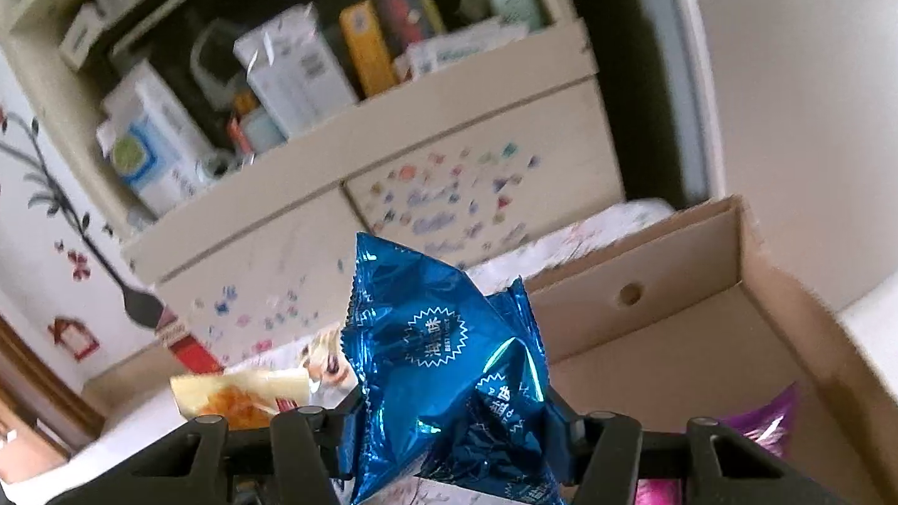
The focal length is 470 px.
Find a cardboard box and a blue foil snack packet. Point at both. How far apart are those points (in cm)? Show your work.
Cardboard box: pixel (676, 323), depth: about 31.7 cm
Blue foil snack packet: pixel (450, 362), depth: about 11.7 cm
Gap in the image plane: about 16.5 cm
Depth gap = 31.7 - 11.7 = 20.0 cm
Distance = sqrt(gap in the image plane^2 + depth gap^2) = sqrt(16.5^2 + 20.0^2) = 25.9 cm
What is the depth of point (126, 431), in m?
1.053
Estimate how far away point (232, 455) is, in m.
0.077
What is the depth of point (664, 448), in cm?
8.0
